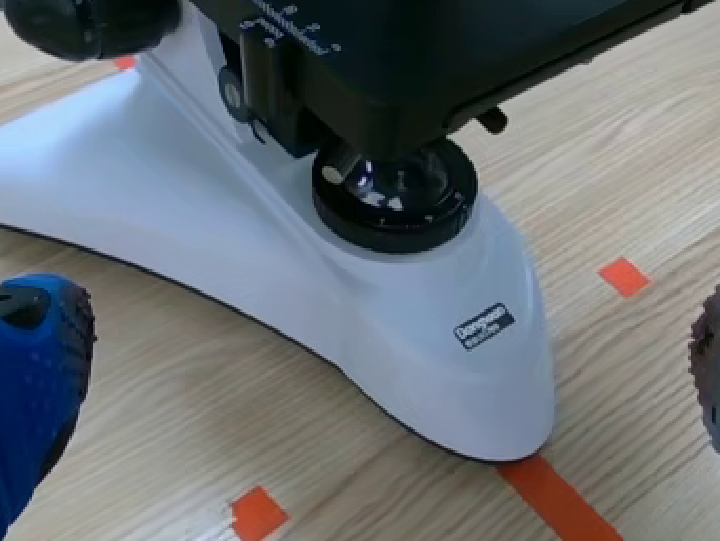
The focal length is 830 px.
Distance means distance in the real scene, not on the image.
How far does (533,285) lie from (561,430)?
66 mm

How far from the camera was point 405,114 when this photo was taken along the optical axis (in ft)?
0.683

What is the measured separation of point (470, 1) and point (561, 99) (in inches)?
11.34

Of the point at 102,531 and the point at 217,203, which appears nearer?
the point at 102,531

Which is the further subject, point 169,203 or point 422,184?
point 169,203

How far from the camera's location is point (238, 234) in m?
0.337

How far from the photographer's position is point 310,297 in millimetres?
325

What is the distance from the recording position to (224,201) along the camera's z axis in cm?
34.6

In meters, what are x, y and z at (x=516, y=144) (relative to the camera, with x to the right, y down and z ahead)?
(0.087, -0.070, 0.474)

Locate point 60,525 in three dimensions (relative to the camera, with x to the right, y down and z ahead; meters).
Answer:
(-0.115, 0.098, 0.308)

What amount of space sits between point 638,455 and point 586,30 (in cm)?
18.8

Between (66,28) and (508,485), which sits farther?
(508,485)

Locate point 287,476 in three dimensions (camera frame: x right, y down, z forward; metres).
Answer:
(-0.029, 0.083, 0.326)

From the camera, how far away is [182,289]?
0.388 metres

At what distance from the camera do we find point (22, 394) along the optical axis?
0.099m

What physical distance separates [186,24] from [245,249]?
0.089m

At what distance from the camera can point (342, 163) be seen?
0.307 meters

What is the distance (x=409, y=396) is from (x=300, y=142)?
102 mm

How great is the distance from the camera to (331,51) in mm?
218

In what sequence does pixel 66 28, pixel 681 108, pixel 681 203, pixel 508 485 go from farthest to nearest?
pixel 681 108 > pixel 681 203 > pixel 508 485 > pixel 66 28

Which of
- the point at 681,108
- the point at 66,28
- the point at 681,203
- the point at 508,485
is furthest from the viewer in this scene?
the point at 681,108

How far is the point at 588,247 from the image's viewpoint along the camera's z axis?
0.421m

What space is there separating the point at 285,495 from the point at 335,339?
0.212ft
